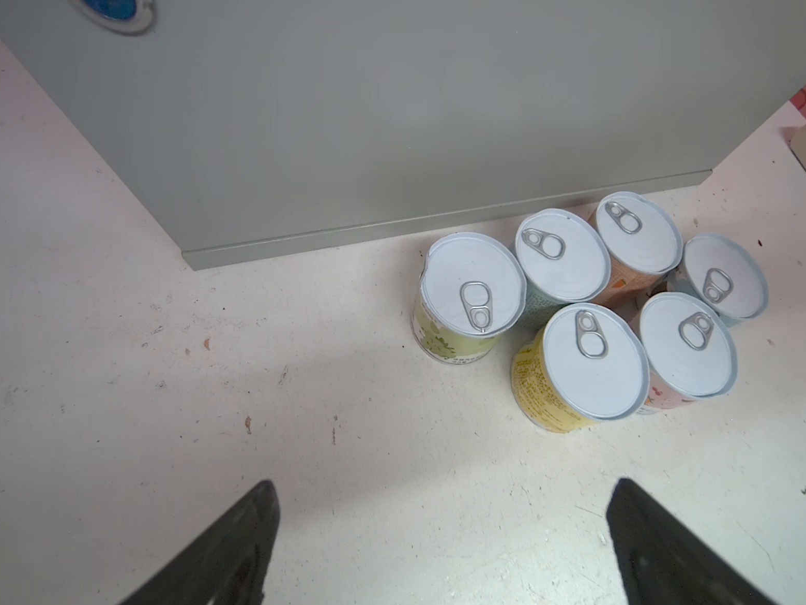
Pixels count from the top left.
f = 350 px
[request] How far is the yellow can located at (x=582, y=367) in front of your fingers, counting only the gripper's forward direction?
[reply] 12.2 cm
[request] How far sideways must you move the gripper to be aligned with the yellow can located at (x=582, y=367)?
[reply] Right 9.3 cm
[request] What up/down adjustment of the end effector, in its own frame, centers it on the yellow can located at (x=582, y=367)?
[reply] Down 4.7 cm
